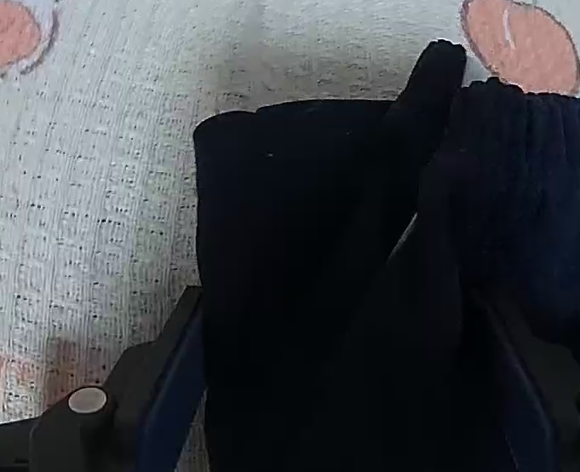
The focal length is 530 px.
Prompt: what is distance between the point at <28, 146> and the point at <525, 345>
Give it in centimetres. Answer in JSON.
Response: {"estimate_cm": 12.4}

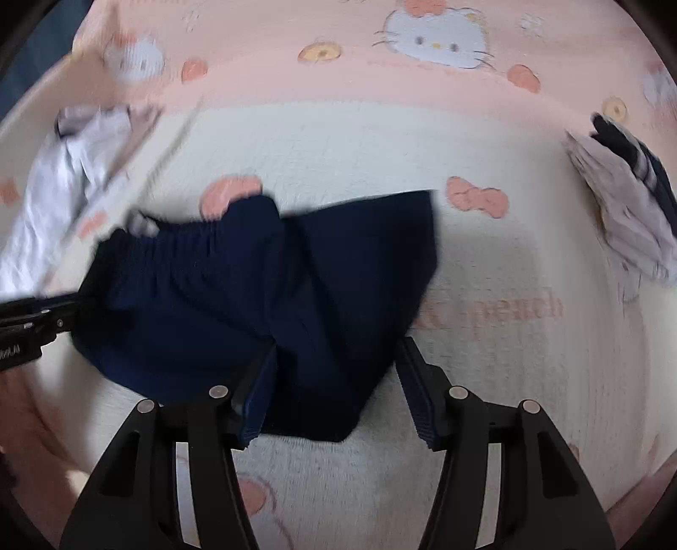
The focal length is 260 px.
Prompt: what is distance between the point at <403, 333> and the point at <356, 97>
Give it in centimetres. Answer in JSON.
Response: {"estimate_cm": 24.7}

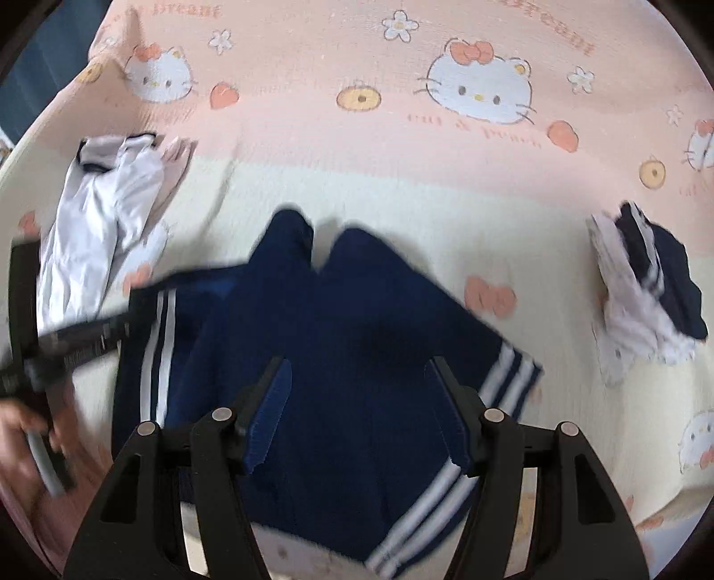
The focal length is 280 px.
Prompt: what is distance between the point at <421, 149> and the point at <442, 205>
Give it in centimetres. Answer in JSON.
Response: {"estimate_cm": 9.7}

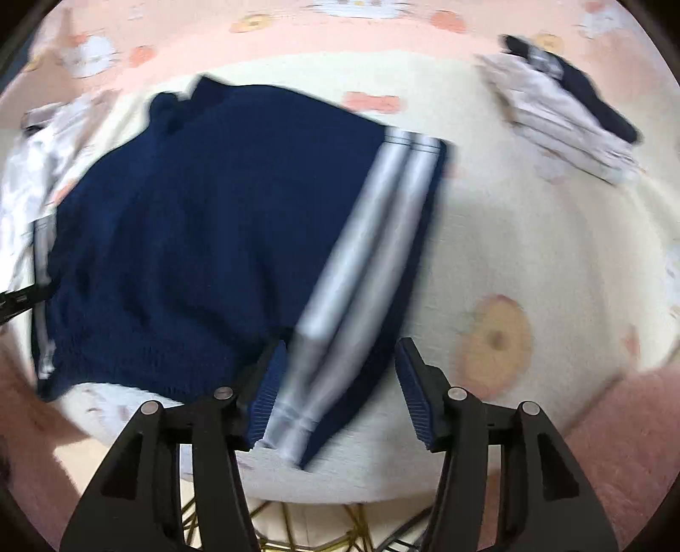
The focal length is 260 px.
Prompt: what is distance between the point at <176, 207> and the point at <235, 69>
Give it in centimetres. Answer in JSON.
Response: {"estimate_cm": 20.3}

